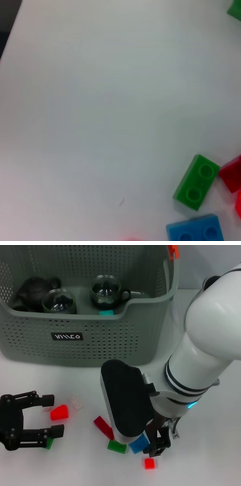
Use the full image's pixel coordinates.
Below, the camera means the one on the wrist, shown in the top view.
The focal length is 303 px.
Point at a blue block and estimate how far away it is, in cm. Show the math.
Position in the image: (195, 232)
Edge pixels: (166, 227), (220, 227)
Apparent size = 220 - 166 = 54 px
Actual size ~ 3.2 cm
Depth = focal length * actual size / apparent size = 303 * 3.2 / 54 = 18.0 cm
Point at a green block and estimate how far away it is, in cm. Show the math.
Position in the image: (196, 182)
Edge pixels: (184, 204), (209, 159)
Apparent size = sqrt((209 - 184)**2 + (204 - 159)**2) = 51 px
Actual size ~ 3.1 cm
Depth = focal length * actual size / apparent size = 303 * 3.1 / 51 = 18.4 cm
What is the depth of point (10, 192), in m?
0.185
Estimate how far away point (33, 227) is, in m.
0.183
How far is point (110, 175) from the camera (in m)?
0.192
